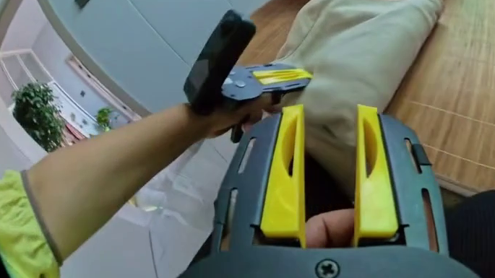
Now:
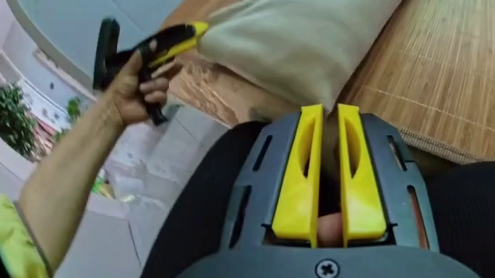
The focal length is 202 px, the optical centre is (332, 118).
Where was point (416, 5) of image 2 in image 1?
[428, 59]
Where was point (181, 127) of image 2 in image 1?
[213, 149]
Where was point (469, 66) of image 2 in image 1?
[468, 113]
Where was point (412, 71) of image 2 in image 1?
[421, 119]
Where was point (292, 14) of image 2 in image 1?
[328, 74]
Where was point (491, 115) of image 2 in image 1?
[483, 154]
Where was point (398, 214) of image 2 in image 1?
moved
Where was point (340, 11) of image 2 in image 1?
[365, 75]
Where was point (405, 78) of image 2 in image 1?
[416, 125]
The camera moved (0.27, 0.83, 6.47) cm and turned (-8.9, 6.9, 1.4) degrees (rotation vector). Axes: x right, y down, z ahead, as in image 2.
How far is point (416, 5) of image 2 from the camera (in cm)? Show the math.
Match in image 1: (428, 59)
Lens distortion: too large to triangulate
Depth by eye ≈ 25.2 cm
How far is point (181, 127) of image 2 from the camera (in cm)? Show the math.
Match in image 1: (213, 149)
Lens distortion: too large to triangulate
Depth by eye ≈ 102.6 cm
